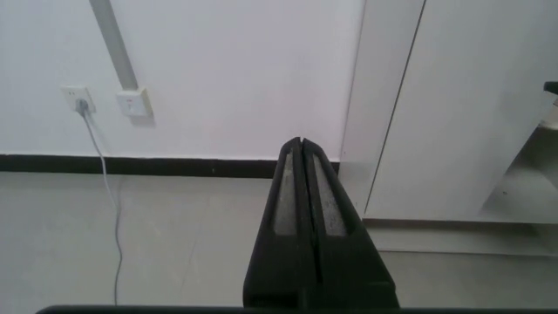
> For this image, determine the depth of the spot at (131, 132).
68.1 cm
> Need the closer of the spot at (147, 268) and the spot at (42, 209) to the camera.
The spot at (147, 268)
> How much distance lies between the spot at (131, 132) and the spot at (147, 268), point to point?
31.8 cm
